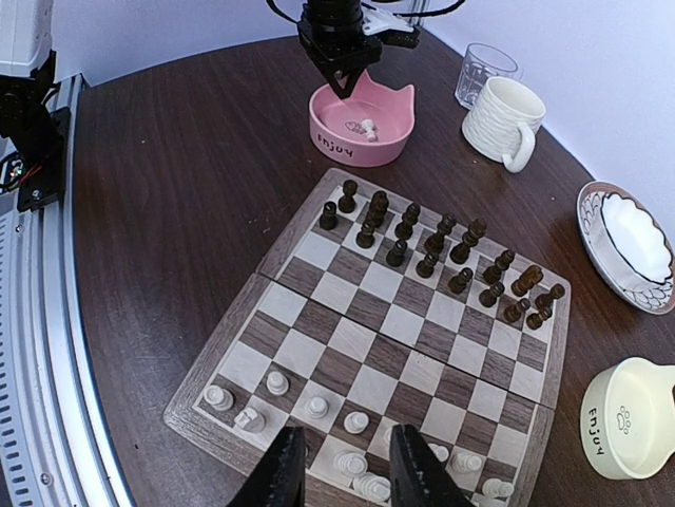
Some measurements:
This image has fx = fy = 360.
Kindly provide the distance between the pink cat-eared bowl at <353, 155> and the checked wooden board at <420, 322>. (Unit: cm) Number only.
Answer:
20.5
does the camera sit more than 80 cm from the spot at <61, 205>
Answer:
no
By what amount is the pink cat-eared bowl at <353, 155> deeper than the checked wooden board at <420, 322>? (Unit: cm) Number only.
Answer:
10.9
